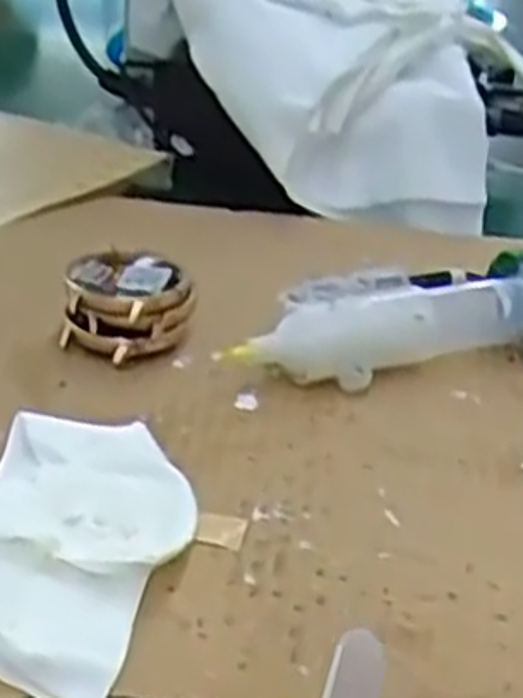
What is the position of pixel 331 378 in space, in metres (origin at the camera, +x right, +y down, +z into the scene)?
(0.026, 0.011, 0.422)

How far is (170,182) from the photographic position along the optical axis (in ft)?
1.98

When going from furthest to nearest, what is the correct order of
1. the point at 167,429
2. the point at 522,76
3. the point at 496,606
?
the point at 522,76
the point at 167,429
the point at 496,606

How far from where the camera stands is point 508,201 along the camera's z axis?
69.3 centimetres

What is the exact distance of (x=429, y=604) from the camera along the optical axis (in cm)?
32.1

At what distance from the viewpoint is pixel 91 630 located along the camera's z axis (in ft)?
0.97

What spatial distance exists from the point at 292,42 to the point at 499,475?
0.28 metres

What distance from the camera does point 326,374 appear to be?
1.383ft

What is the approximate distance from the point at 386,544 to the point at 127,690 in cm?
9.4

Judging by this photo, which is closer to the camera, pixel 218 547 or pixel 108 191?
pixel 218 547

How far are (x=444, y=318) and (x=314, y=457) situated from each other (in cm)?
9.0

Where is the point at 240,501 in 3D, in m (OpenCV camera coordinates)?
(-0.006, 0.048, 0.359)

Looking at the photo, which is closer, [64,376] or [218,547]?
[218,547]

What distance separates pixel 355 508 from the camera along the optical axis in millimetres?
357

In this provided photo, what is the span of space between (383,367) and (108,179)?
21.3 centimetres

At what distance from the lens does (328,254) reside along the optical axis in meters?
0.58

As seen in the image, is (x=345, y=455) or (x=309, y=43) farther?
(x=309, y=43)

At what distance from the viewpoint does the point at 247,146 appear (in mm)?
580

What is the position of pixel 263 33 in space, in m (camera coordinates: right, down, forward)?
(0.002, -0.154, 0.583)

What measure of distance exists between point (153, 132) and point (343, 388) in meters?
0.26

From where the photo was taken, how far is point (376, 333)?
423 millimetres

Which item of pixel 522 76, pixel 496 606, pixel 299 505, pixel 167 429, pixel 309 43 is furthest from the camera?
pixel 522 76
